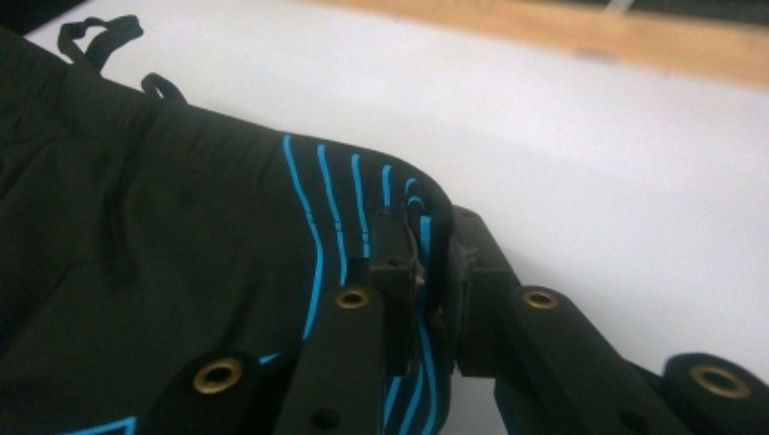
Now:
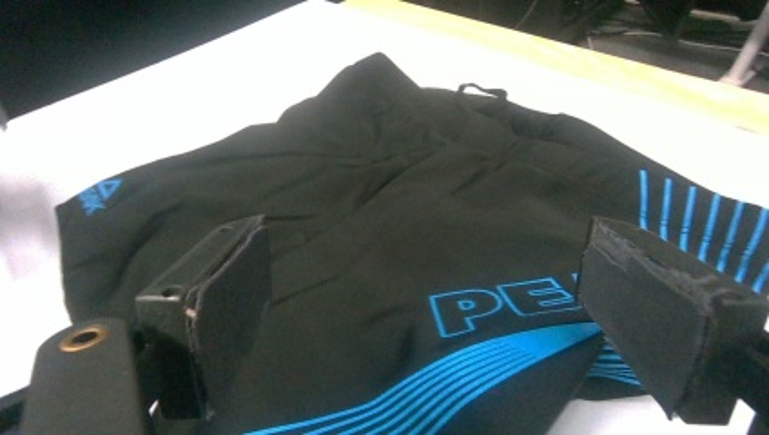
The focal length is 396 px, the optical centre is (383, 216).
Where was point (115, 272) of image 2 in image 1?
out of view
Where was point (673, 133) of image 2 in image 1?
[518, 66]
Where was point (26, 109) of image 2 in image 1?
out of view
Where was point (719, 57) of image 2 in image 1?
out of view
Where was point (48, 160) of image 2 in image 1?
out of view
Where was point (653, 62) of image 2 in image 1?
out of view
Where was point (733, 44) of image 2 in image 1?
out of view
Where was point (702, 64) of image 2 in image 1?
out of view
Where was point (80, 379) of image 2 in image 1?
on the gripper
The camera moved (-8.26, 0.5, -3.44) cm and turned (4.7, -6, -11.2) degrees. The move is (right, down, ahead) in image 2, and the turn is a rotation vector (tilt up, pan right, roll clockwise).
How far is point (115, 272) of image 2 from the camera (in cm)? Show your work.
In image 1: out of view, so can't triangulate
Estimated depth ≈ 25.7 cm
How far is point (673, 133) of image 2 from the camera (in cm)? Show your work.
In image 1: (518, 66)
Lens distortion: small
Corrected for the turn = (518, 66) rotated by (-4.7, 6, 11.2) degrees = (586, 129)
Parallax in x = 586 − 673 = -87 px
Pixels from centre = 586 − 383 = 203 px
Depth = (focal length × move right − pixels from centre × move ahead) / parallax = (396 × (-8.26) − 203 × (-3.44)) / (-87) = (-3270.96 − (-698.32)) / (-87) = -2572.64 / (-87) = 29.6 cm
